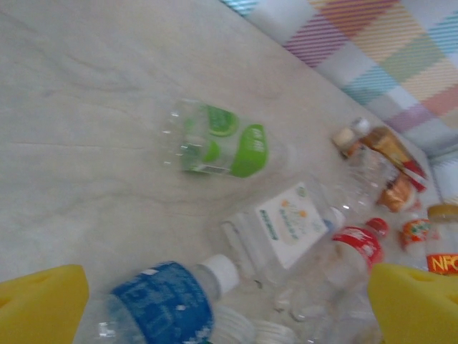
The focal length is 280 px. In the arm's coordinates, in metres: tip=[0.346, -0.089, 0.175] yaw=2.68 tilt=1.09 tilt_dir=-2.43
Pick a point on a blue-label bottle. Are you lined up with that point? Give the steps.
Blue-label bottle: at (161, 301)
Where the gripper would land if lowered vertically: (119, 300)
Offset right in the image ≈ 0.021 m
Offset up in the image ≈ -0.001 m
Image right, in the arm's axes = (cos(yaw), sin(yaw)) = (cos(2.68), sin(2.68)) = (-0.895, 0.445)
Image up, in the arm's axes = (-sin(yaw), cos(yaw)) = (-0.445, -0.895)
Move = offset right × image right + offset up × image up = 0.021 × (-0.895, 0.445) + (-0.001) × (-0.445, -0.895) = (-0.018, 0.010) m
New position = tip + move = (0.346, -0.089) + (-0.018, 0.010) = (0.328, -0.079) m
Distance to move = √((-0.018)² + 0.010²) = 0.021 m
Lined up (within 0.02 m)? 0.021 ≥ 0.02, so no
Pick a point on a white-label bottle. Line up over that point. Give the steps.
White-label bottle: at (290, 222)
Where the gripper would land if lowered vertically: (119, 300)
Offset right in the image ≈ 0.150 m
Offset up in the image ≈ 0.076 m
Image right, in the arm's axes = (cos(yaw), sin(yaw)) = (cos(2.68), sin(2.68)) = (-0.895, 0.445)
Image up, in the arm's axes = (-sin(yaw), cos(yaw)) = (-0.445, -0.895)
Move = offset right × image right + offset up × image up = 0.150 × (-0.895, 0.445) + 0.076 × (-0.445, -0.895) = (-0.168, -0.001) m
New position = tip + move = (0.346, -0.089) + (-0.168, -0.001) = (0.178, -0.090) m
Distance to move = √((-0.168)² + (-0.001)²) = 0.168 m
Already lined up (within 0.02 m)? 0.168 ≥ 0.02, so no
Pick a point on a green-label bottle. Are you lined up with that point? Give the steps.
Green-label bottle: at (222, 140)
Where the gripper would land if lowered vertically: (119, 300)
Offset right in the image ≈ 0.063 m
Offset up in the image ≈ 0.134 m
Image right, in the arm's axes = (cos(yaw), sin(yaw)) = (cos(2.68), sin(2.68)) = (-0.895, 0.445)
Image up, in the arm's axes = (-sin(yaw), cos(yaw)) = (-0.445, -0.895)
Move = offset right × image right + offset up × image up = 0.063 × (-0.895, 0.445) + 0.134 × (-0.445, -0.895) = (-0.116, -0.092) m
New position = tip + move = (0.346, -0.089) + (-0.116, -0.092) = (0.230, -0.181) m
Distance to move = √((-0.116)² + (-0.092)²) = 0.148 m
Lined up (within 0.02 m)? 0.148 ≥ 0.02, so no
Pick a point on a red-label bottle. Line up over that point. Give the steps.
Red-label bottle: at (358, 244)
Where the gripper would land if lowered vertically: (119, 300)
Offset right in the image ≈ 0.256 m
Offset up in the image ≈ 0.068 m
Image right, in the arm's axes = (cos(yaw), sin(yaw)) = (cos(2.68), sin(2.68)) = (-0.895, 0.445)
Image up, in the arm's axes = (-sin(yaw), cos(yaw)) = (-0.445, -0.895)
Move = offset right × image right + offset up × image up = 0.256 × (-0.895, 0.445) + 0.068 × (-0.445, -0.895) = (-0.259, 0.053) m
New position = tip + move = (0.346, -0.089) + (-0.259, 0.053) = (0.087, -0.036) m
Distance to move = √((-0.259)² + 0.053²) = 0.264 m
Already lined up (within 0.02 m)? 0.264 ≥ 0.02, so no
